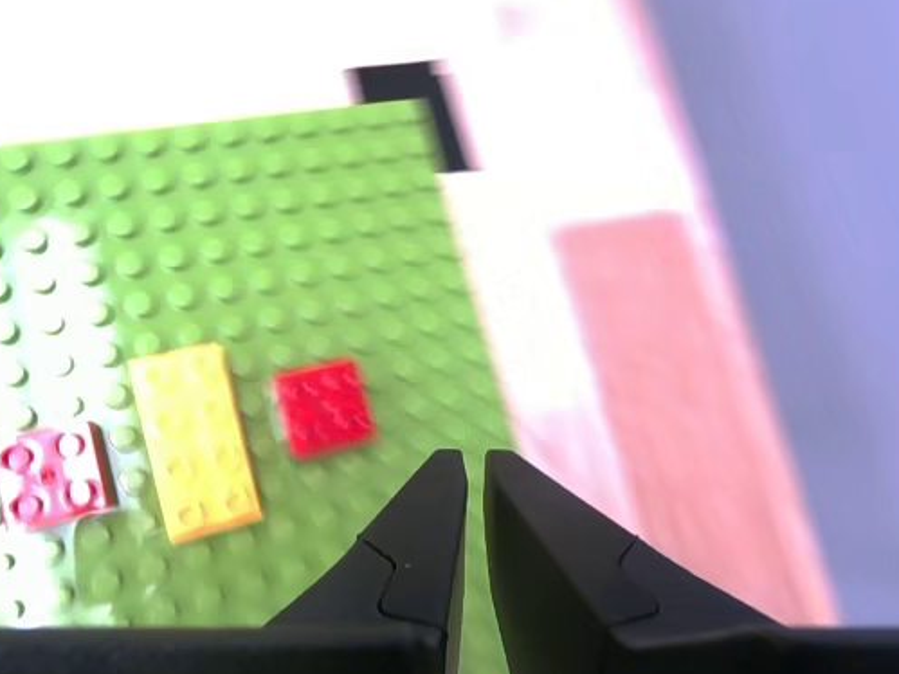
Ignore everything else; how wide is the yellow brick? In cm, please. Roughly is fine. -> 3 cm
From the image, estimate how long the yellow brick really is. In cm, please. Roughly is fine. -> 7 cm
How far apart are the baseplate at (2, 276) and the yellow brick at (182, 390) in real space, point to point? In cm, please. Roughly is fine. -> 8 cm
Estimate the distance from the camera to the baseplate at (2, 276). In cm, please. Roughly is fine. -> 26 cm
